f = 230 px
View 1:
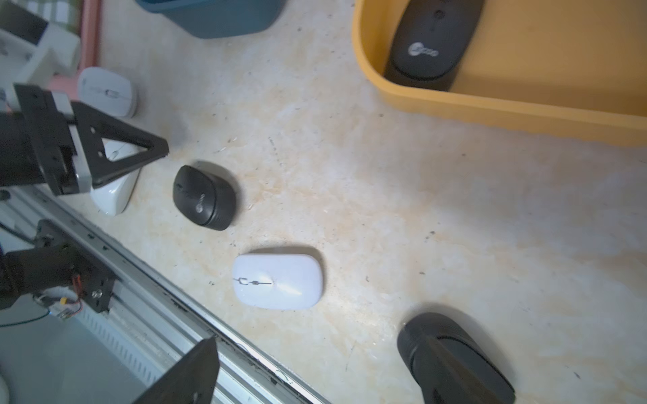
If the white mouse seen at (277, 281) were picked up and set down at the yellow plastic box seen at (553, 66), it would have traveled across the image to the right.
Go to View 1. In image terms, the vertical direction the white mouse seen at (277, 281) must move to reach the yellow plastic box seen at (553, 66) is up.
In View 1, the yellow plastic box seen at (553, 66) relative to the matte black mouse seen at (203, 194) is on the right.
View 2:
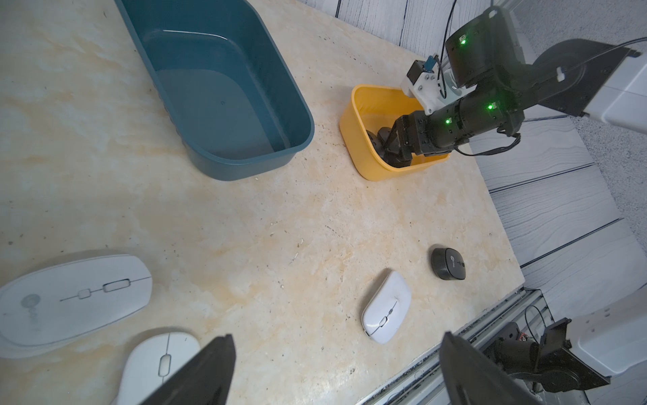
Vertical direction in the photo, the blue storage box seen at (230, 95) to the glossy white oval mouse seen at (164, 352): down.
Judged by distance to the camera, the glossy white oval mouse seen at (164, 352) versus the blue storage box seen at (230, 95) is closer.
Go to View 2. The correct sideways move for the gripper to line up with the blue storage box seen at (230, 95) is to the left.
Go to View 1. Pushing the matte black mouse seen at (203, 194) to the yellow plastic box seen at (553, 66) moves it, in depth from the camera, closer
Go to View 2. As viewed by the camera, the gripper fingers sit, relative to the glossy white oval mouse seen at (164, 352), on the right.
